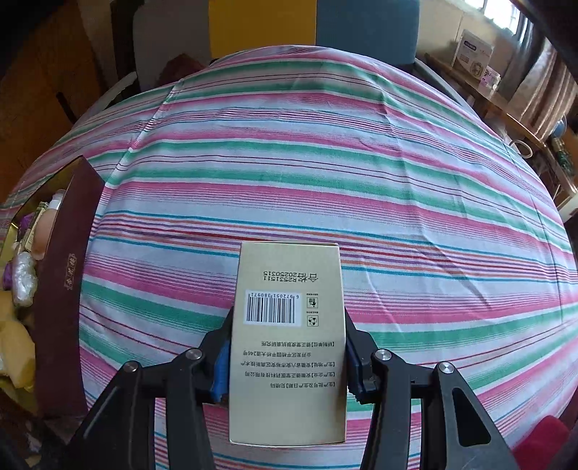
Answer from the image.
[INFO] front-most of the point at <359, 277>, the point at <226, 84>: the point at <359, 277>
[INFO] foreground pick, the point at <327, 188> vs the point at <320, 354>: the point at <320, 354>
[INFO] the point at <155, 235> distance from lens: 6.7 inches
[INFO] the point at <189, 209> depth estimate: 7.1 inches
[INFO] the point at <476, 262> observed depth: 6.4 inches
